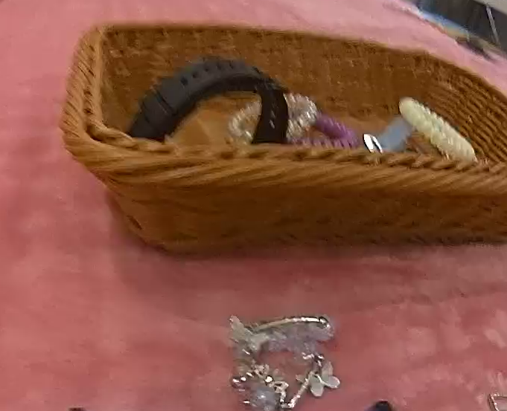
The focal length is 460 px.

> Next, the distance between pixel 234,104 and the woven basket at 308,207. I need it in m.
0.146
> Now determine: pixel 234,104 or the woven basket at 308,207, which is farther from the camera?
pixel 234,104
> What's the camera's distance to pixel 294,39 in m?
0.310
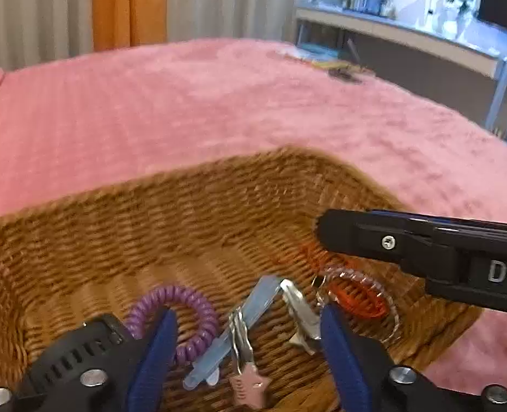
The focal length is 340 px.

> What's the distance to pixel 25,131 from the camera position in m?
0.443
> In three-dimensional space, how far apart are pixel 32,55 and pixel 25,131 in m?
1.377
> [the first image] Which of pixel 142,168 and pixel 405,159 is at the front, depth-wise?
pixel 142,168
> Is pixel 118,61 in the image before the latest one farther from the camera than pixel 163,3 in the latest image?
nope
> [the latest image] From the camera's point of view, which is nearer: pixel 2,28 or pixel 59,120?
pixel 59,120
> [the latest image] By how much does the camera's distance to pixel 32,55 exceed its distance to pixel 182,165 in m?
0.997
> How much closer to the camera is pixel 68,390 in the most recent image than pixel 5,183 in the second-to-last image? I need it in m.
0.150
